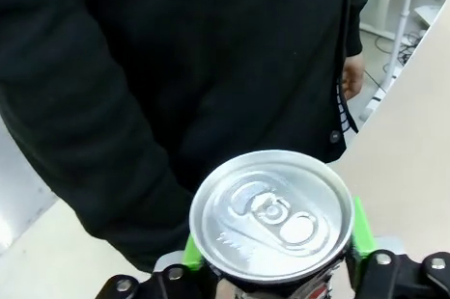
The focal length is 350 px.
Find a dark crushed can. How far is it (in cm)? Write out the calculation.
Pixel: (272, 215)
Edge pixels: (196, 245), (348, 245)
Apparent span = 348 - 196 = 152 px
Actual span ~ 4.6 cm
Distance = focal length * actual span / apparent span = 350 * 4.6 / 152 = 10.6 cm
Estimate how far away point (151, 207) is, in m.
0.23
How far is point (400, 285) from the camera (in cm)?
9.3
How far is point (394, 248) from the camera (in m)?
0.11
